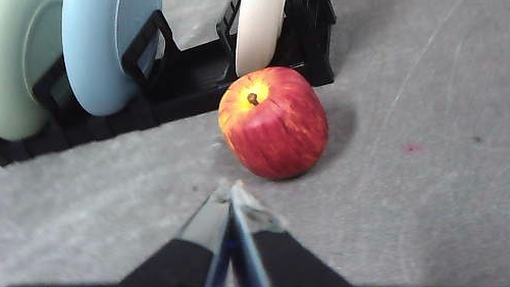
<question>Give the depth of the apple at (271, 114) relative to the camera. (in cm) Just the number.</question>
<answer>28.3</answer>
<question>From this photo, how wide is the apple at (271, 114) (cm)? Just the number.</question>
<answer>6.5</answer>
